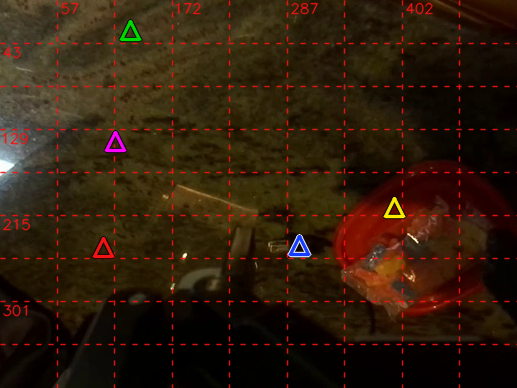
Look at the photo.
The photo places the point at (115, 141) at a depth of sixteen inches.
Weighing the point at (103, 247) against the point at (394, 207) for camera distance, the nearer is the point at (394, 207).
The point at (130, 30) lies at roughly thirteen inches from the camera.
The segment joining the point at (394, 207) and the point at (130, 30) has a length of ten inches.
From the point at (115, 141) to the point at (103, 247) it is five inches.
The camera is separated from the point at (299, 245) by seventeen inches.
